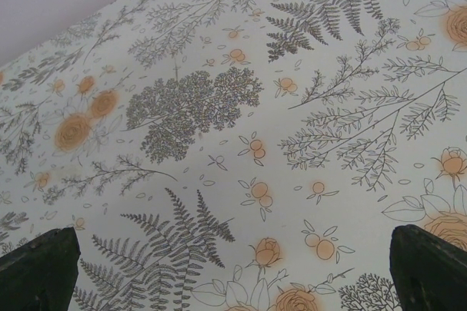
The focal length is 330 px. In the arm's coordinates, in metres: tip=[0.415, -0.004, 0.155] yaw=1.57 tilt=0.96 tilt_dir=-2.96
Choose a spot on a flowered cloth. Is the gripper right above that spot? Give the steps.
Flowered cloth: pixel (206, 111)
Going straight down, the gripper lands at: (291, 278)
Gap right in the picture ≈ -0.060 m
Gap up in the picture ≈ 0.136 m
Picture right, in the arm's axes = (cos(yaw), sin(yaw)) = (cos(1.57), sin(1.57)) = (0.001, 1.000)
Picture up, in the arm's axes = (-sin(yaw), cos(yaw)) = (-1.000, 0.001)
Move = gap right · picture right + gap up · picture up = -0.060 · (0.001, 1.000) + 0.136 · (-1.000, 0.001) = (-0.136, -0.060) m
Goal = tip + move = (0.415, -0.004) + (-0.136, -0.060) = (0.279, -0.064) m
Distance to move = √((-0.136)² + (-0.060)²) = 0.149 m
Lined up (within 0.02 m)? 0.149 ≥ 0.02, so no
